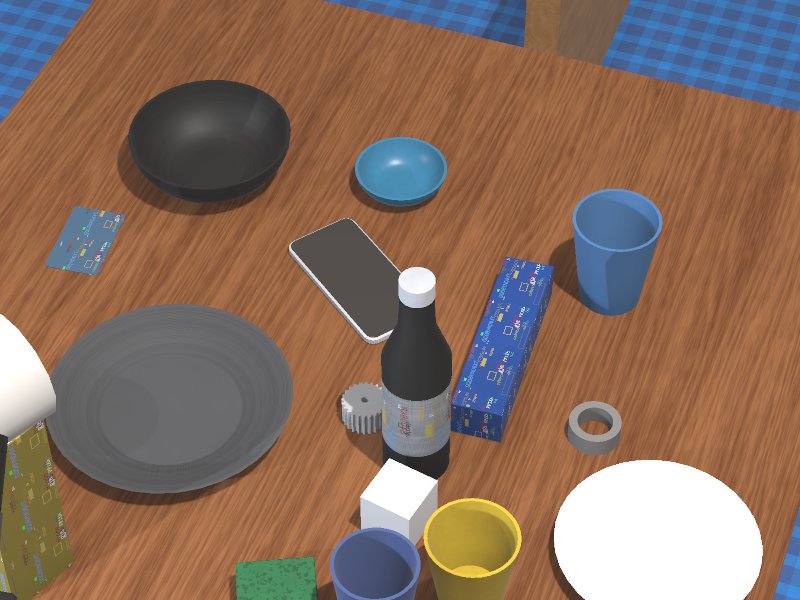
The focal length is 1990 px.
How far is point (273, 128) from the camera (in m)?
2.032
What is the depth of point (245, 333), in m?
1.852
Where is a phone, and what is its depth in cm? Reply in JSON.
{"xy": [352, 276], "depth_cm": 191.8}
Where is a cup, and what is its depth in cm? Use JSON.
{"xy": [471, 549], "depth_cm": 168.1}
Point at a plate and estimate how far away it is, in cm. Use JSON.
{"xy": [169, 398], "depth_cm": 181.9}
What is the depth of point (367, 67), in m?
2.141
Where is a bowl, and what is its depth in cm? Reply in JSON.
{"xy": [210, 140], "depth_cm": 205.5}
